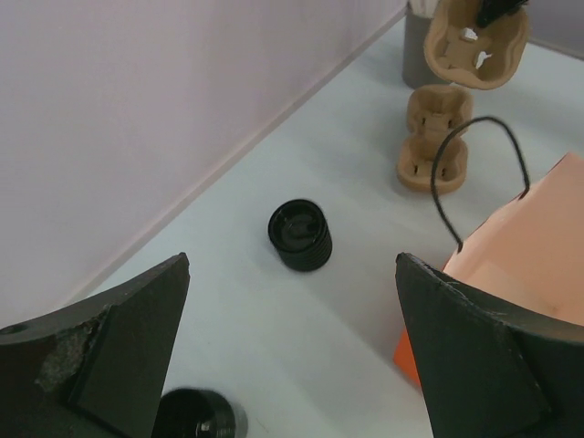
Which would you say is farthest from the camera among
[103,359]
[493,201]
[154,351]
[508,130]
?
[508,130]

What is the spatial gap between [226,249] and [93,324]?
56.4cm

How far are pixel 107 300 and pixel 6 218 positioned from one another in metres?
0.54

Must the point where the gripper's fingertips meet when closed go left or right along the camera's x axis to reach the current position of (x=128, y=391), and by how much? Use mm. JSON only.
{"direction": "left", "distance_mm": 44}

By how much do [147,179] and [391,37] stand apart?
620 mm

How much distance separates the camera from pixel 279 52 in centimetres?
67.7

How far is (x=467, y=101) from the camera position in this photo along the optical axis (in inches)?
23.76

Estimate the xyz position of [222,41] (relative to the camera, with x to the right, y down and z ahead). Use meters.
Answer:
(-0.119, -0.295, 0.579)

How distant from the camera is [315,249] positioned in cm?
52.6

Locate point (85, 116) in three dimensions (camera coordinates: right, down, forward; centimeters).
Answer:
(-29.5, -14.8, 49.7)

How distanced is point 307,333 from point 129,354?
1.534 ft

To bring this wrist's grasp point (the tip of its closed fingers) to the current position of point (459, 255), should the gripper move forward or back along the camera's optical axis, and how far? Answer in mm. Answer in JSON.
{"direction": "forward", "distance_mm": 161}

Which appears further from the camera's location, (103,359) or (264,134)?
(264,134)

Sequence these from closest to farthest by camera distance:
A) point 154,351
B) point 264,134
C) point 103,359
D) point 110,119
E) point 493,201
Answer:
point 103,359, point 154,351, point 110,119, point 493,201, point 264,134

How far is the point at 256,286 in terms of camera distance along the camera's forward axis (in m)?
0.59

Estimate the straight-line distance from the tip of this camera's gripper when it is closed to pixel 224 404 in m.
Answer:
0.34

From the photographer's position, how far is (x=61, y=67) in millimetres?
446

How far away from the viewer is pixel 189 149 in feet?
2.16

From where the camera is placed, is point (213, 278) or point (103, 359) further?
point (213, 278)

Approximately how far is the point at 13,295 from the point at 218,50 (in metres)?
0.52

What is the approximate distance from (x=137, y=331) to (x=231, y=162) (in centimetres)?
65.6

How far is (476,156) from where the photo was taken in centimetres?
62.2

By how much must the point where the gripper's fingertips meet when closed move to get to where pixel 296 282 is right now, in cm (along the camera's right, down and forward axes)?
(0.3, 8.1, 43.4)

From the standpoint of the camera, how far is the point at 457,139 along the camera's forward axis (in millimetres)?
574

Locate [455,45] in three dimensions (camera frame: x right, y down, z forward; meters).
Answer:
(0.194, -0.213, 0.426)

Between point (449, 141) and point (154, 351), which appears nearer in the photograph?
point (154, 351)

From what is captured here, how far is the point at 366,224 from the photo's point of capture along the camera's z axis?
60.5 cm
